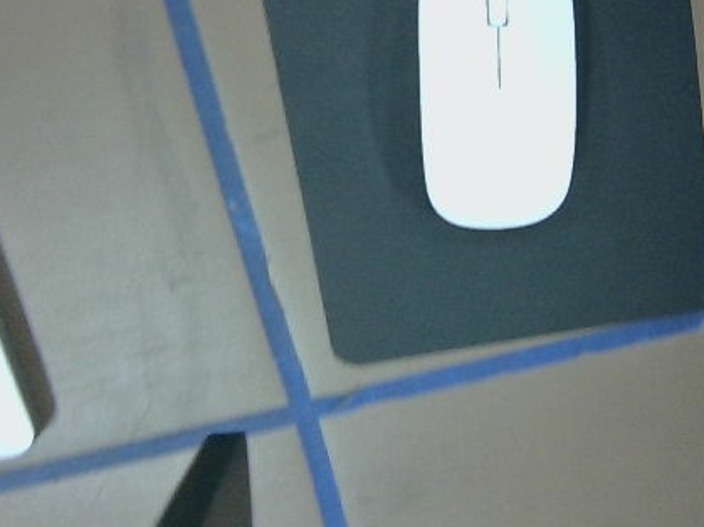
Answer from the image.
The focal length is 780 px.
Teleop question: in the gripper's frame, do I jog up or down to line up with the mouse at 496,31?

Move the gripper up.

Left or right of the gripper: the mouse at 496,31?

It's right for the mouse at 496,31.

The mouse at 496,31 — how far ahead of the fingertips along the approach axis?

146mm in the pointing direction.

